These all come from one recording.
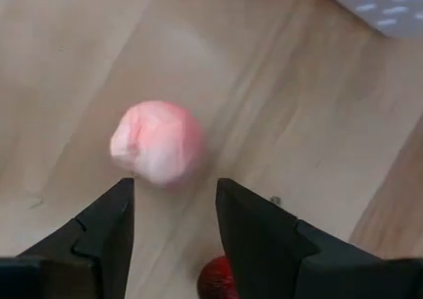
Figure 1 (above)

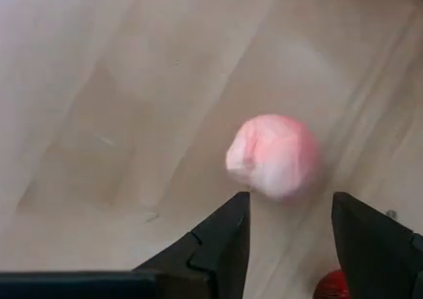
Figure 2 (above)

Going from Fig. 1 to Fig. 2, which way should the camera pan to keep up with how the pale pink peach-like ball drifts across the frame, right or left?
right

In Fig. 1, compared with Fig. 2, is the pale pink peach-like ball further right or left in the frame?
left

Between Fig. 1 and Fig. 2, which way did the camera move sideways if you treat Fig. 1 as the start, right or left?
left

